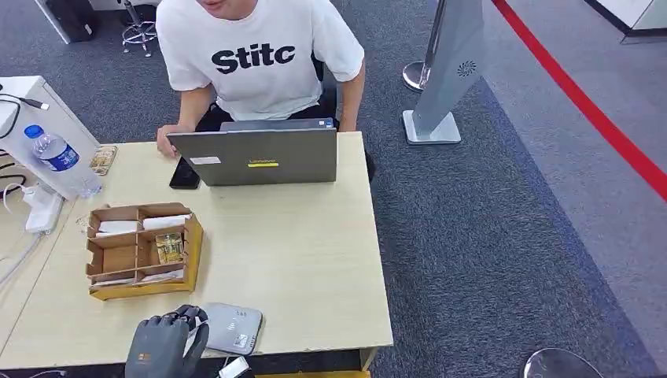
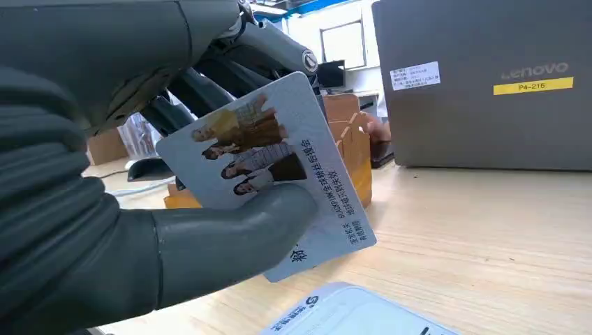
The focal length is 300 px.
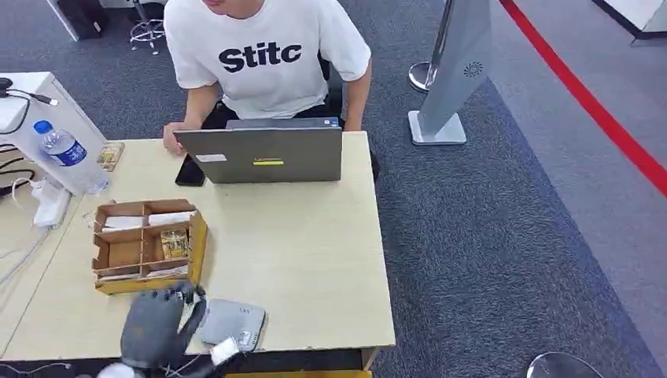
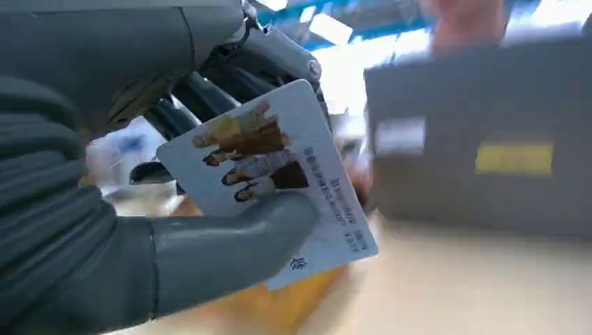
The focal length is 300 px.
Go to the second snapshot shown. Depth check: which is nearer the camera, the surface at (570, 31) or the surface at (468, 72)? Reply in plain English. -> The nearer one is the surface at (570, 31).
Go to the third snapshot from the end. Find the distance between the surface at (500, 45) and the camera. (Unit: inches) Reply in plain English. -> Roughly 13.7 inches.
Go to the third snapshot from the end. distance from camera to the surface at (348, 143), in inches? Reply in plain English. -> Looks like 12.1 inches.
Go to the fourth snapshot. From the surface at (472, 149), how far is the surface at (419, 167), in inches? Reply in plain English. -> Around 2.4 inches, point to point.
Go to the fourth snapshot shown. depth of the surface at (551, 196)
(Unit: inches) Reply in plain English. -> I'd estimate 11.9 inches.
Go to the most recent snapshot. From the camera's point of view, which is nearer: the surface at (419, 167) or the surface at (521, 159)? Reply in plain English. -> I'd say the surface at (521, 159).
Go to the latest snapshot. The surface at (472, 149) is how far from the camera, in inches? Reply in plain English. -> It's 13.1 inches away.
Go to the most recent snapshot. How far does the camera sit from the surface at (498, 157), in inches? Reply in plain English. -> That's 12.6 inches.
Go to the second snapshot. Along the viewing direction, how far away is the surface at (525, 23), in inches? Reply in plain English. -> About 13.0 inches.
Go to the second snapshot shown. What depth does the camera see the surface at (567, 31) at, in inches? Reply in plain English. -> Looks like 12.4 inches.
